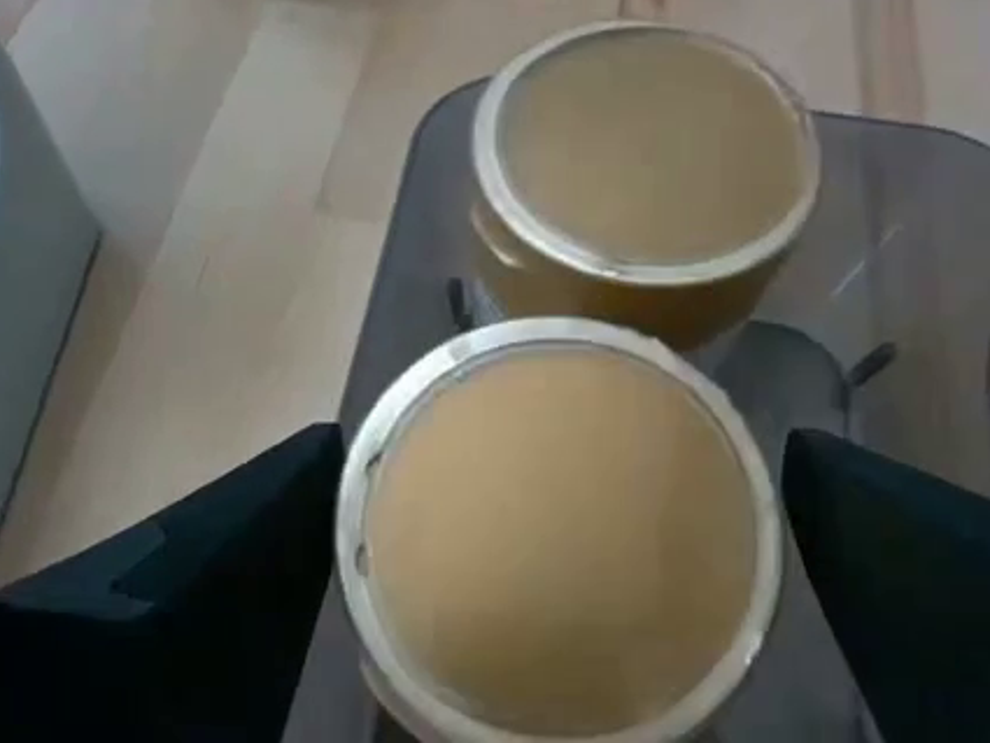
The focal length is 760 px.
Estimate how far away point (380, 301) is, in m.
0.246
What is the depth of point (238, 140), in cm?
27.7
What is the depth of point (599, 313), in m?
0.118
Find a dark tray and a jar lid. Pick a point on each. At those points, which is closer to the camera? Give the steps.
Dark tray: at (860, 357), depth ~ 23.9 cm
Jar lid: at (644, 140), depth ~ 12.3 cm
Compare the depths: 12.3 < 23.9
Closer to the camera: jar lid
